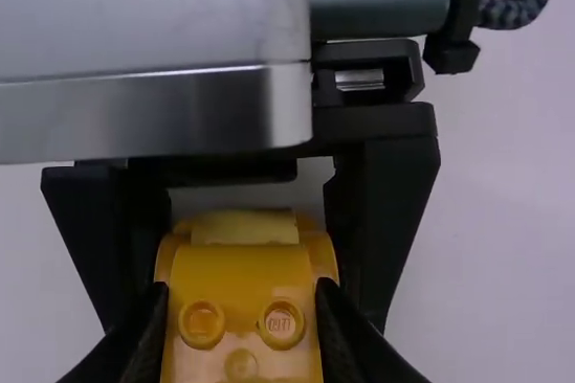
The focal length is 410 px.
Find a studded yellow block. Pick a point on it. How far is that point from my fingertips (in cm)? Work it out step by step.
Where the fingertips would meet: at (244, 304), depth ≈ 9.5 cm
Studded yellow block: at (241, 337), depth ≈ 8.5 cm
Ahead = object depth − fingertip depth = 8.5 − 9.5 = -1.0 cm
Right of the fingertips ≈ -0.1 cm
Down from the fingertips ≈ 0.3 cm
Straight-line distance = √(ahead² + right² + down²) = √((-1.0)² + (-0.1)² + 0.3²) = 1.0 cm
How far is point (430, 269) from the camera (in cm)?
15.4
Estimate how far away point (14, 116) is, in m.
0.058
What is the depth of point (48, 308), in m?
0.150
